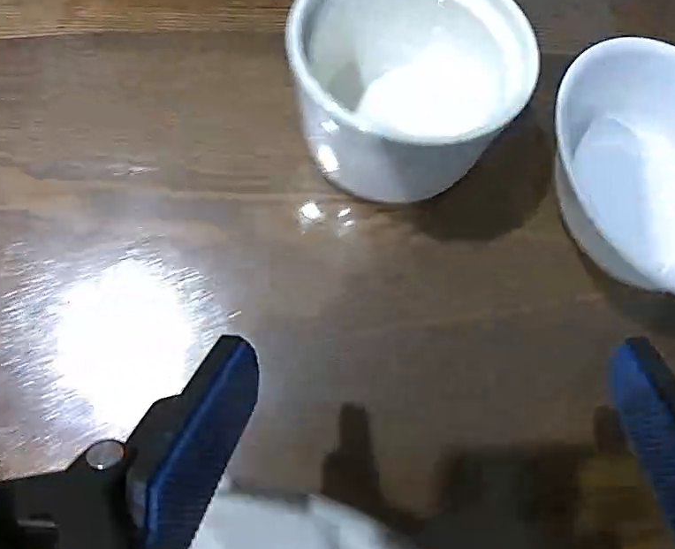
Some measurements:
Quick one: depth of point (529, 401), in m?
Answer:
about 0.191 meters
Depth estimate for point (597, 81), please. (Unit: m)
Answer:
about 0.193 meters
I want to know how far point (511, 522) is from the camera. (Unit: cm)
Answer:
about 17.8 centimeters
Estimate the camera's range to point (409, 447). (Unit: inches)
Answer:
about 7.3 inches
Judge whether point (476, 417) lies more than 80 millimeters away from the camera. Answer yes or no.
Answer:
yes
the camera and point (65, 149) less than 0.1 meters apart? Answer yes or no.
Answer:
no
